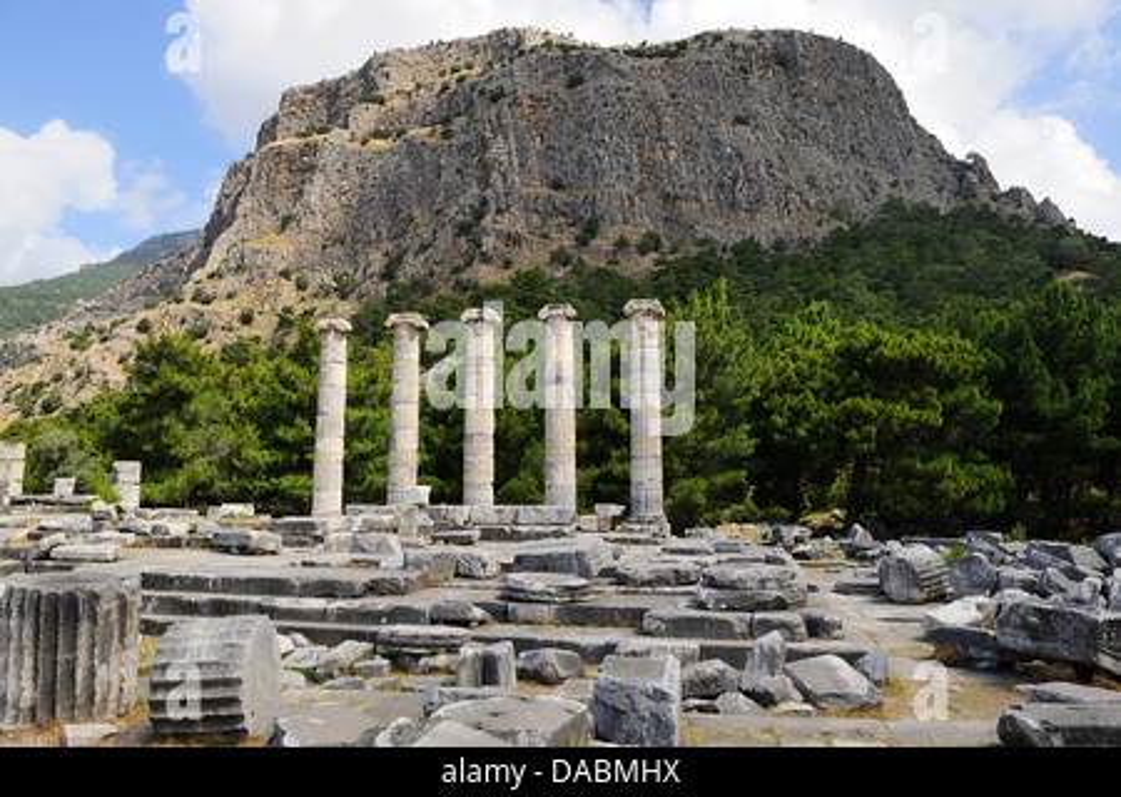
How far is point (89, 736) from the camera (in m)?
4.605
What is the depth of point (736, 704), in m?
5.211
